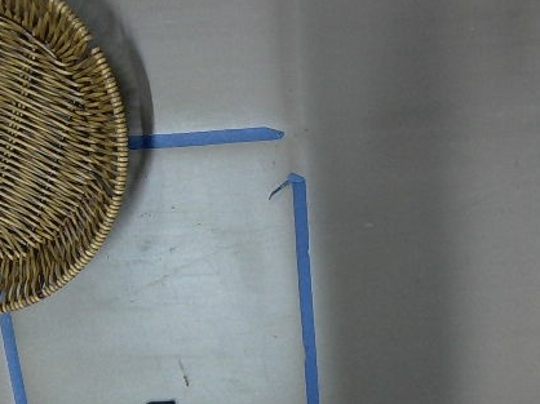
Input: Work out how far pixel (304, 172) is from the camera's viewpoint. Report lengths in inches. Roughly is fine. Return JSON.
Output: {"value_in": 18}
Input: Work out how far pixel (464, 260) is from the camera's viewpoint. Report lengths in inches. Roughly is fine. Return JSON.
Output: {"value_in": 18}
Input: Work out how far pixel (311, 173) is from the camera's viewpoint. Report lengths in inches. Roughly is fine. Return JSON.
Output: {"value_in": 18}
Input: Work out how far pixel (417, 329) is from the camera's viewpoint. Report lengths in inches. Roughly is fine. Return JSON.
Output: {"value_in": 18}
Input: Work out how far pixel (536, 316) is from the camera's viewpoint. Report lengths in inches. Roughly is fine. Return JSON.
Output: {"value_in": 18}
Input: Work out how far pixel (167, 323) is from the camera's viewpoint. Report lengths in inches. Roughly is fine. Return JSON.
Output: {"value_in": 19}
